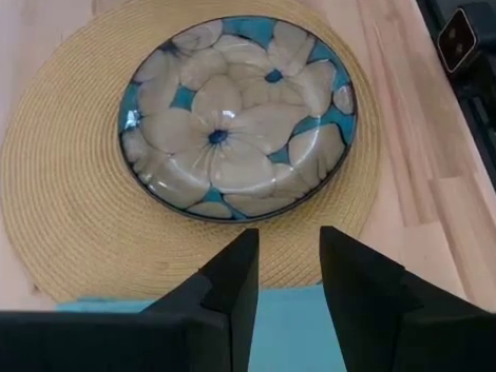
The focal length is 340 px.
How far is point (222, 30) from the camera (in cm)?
34.5
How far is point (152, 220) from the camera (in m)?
0.301
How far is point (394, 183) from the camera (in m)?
0.299
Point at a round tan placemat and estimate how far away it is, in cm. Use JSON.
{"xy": [103, 245], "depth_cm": 29.7}
